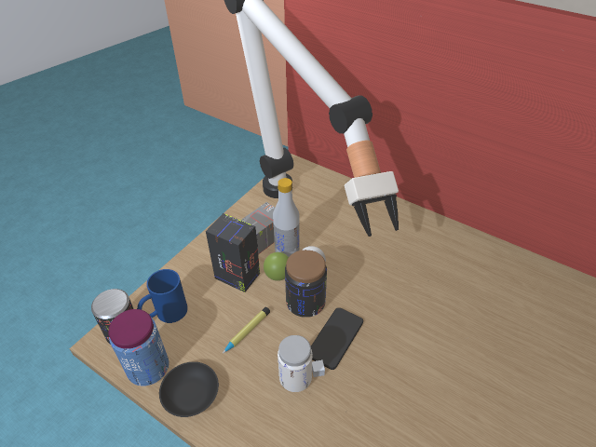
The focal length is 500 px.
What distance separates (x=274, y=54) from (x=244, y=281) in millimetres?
1626

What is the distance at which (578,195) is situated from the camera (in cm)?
106.8

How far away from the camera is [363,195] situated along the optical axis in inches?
39.64

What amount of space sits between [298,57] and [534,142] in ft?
1.75

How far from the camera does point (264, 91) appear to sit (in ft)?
3.96

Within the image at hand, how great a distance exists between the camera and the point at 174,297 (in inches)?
40.81

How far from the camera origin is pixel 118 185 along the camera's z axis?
2.55 metres

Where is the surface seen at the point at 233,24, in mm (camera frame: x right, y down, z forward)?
(-322, -989, 2468)

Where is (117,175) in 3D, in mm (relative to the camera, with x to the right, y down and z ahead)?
(-948, -252, 2610)

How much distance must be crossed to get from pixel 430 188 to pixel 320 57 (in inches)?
17.19

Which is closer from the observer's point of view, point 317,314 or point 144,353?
point 144,353

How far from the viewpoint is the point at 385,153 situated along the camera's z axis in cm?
130.6

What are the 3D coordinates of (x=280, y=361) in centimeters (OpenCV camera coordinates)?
(-3.2, 25.4, 91.3)

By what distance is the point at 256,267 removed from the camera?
115.0 cm

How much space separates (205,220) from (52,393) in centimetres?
96.8

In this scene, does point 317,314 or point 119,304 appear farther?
point 317,314

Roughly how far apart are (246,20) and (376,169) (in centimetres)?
45.6

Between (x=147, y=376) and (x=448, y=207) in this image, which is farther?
(x=448, y=207)

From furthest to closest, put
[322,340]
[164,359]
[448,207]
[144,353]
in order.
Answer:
1. [448,207]
2. [322,340]
3. [164,359]
4. [144,353]

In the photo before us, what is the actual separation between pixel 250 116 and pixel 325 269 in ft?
6.31

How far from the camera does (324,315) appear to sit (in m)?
1.10

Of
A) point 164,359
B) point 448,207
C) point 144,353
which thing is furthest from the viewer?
point 448,207

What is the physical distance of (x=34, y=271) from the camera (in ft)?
7.05
